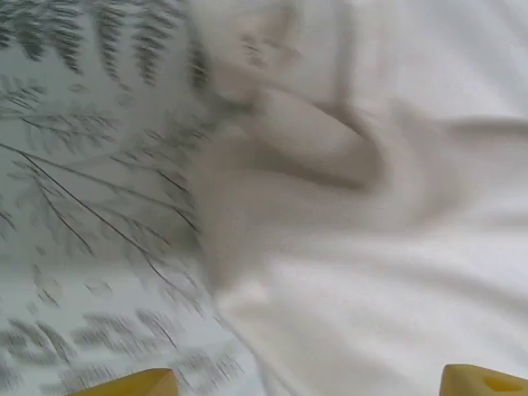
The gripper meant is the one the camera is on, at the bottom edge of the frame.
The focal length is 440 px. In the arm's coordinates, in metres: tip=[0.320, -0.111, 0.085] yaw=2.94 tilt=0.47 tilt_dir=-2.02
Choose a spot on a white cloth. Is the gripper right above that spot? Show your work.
White cloth: at (401, 248)
Spot straight below the gripper: (286, 317)
Offset right in the picture ~ 0.045 m
Offset up in the picture ~ 0.025 m
Picture right, in the arm's axes = (cos(yaw), sin(yaw)) = (cos(2.94), sin(2.94)) = (-0.980, 0.200)
Picture up, in the arm's axes = (-sin(yaw), cos(yaw)) = (-0.200, -0.980)
Move = offset right * picture right + offset up * picture up = 0.045 * (-0.980, 0.200) + 0.025 * (-0.200, -0.980) = (-0.049, -0.016) m
Goal = tip + move = (0.320, -0.111) + (-0.049, -0.016) = (0.271, -0.127) m
Distance to move = sqrt((-0.049)**2 + (-0.016)**2) = 0.052 m
Lined up (within 0.02 m)? 0.052 >= 0.02, so no
